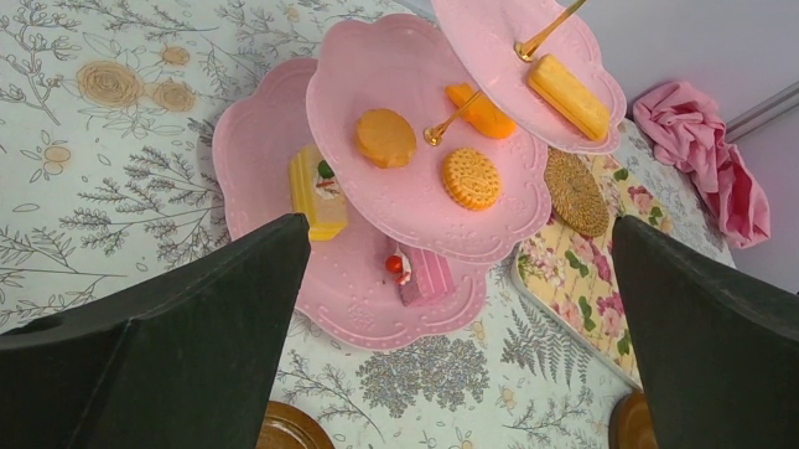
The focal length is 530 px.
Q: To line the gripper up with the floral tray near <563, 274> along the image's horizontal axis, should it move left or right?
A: right
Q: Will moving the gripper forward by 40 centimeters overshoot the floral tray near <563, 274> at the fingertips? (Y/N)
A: Y
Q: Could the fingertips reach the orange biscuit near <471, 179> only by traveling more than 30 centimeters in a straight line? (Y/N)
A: N
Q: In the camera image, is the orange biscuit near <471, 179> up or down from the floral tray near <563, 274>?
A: up
